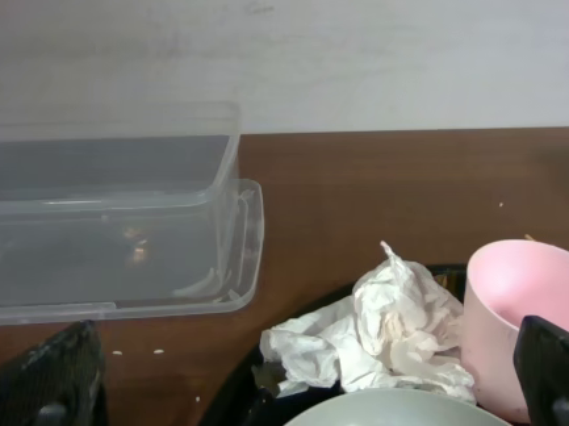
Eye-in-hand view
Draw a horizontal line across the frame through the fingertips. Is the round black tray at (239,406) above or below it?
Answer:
below
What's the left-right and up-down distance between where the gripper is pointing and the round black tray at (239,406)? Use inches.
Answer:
left: 1.6; down: 6.0
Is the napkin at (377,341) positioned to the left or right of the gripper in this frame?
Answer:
right
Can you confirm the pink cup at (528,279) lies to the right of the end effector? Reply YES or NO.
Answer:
YES
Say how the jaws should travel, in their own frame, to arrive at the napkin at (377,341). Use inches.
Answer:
right: 1.6; down: 4.7; forward: 4.7
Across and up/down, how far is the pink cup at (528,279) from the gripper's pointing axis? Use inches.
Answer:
right: 5.3; down: 3.6
